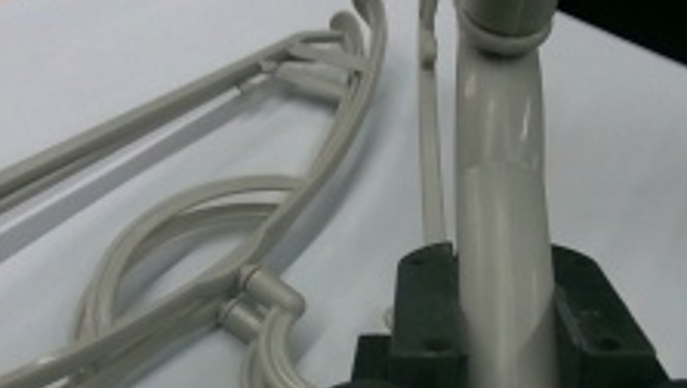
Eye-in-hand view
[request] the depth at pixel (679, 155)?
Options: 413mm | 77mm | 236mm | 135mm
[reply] 413mm
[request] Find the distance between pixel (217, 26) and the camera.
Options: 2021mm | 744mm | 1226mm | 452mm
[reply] 452mm
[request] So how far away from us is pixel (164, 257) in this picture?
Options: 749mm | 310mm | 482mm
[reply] 310mm
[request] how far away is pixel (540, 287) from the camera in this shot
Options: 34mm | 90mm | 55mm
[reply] 90mm
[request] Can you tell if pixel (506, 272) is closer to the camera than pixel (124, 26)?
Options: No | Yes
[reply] Yes
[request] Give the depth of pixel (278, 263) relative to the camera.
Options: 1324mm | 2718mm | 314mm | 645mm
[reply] 314mm
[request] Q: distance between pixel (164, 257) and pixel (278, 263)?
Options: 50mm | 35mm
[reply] 50mm
